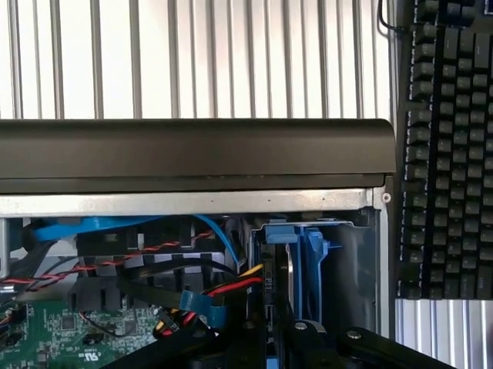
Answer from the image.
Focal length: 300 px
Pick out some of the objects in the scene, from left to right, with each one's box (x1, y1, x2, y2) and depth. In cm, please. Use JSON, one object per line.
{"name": "green circuit board", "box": [0, 301, 156, 369], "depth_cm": 29.1}
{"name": "blue flat cable", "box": [35, 214, 239, 264], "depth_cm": 16.1}
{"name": "red and black wire", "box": [79, 308, 137, 338], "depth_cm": 29.8}
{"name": "blue plastic drive bracket", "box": [265, 220, 303, 319], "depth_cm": 16.5}
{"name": "blue plastic drive bracket", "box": [303, 228, 340, 323], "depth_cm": 19.1}
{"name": "black mechanical keyboard", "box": [397, 0, 493, 300], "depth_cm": 31.5}

